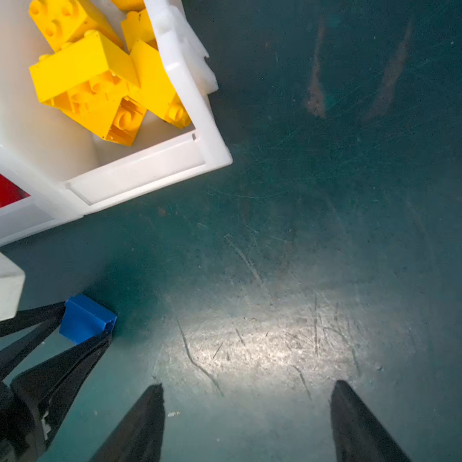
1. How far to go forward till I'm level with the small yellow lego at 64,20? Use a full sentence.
Ignoring sideways offset, the small yellow lego at 64,20 is ahead of the fingertips along the gripper's axis by 15.6 cm.
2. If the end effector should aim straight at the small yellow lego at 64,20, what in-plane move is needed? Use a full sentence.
Centering the claw on the small yellow lego at 64,20 means moving it 10.6 cm to the left and 12.1 cm up.
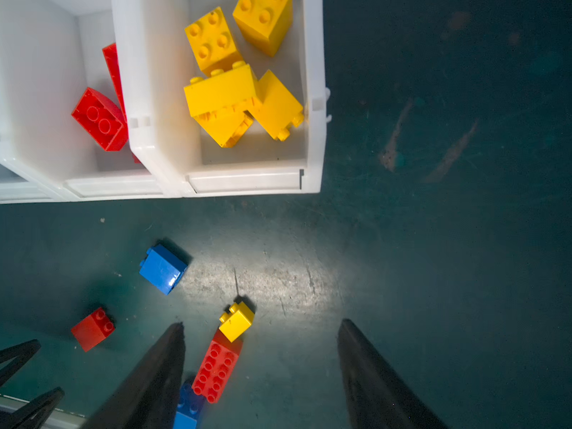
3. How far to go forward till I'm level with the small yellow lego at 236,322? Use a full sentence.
Ignoring sideways offset, the small yellow lego at 236,322 is ahead of the fingertips along the gripper's axis by 10.5 cm.
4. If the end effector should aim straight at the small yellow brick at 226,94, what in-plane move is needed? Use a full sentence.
Centering the claw on the small yellow brick at 226,94 means moving it 1.6 cm to the left and 7.5 cm up.
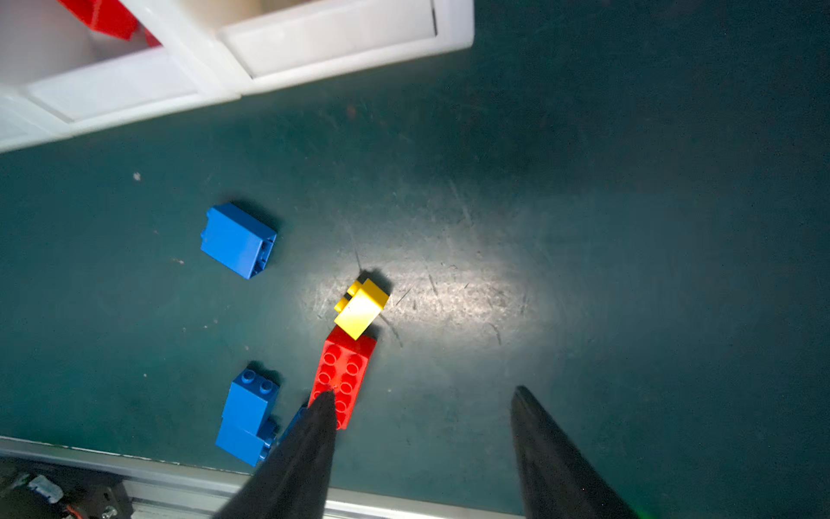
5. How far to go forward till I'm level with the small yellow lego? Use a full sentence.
Ignoring sideways offset, the small yellow lego is ahead of the fingertips along the gripper's axis by 8.7 cm.
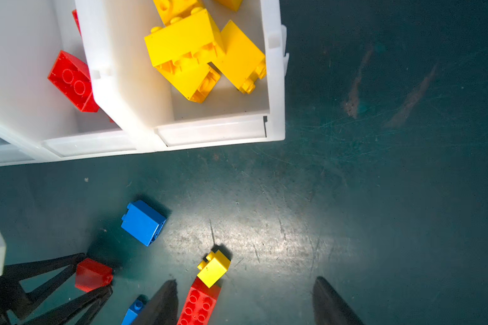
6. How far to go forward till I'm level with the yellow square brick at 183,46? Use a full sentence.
Ignoring sideways offset, the yellow square brick at 183,46 is ahead of the fingertips along the gripper's axis by 10.4 cm.
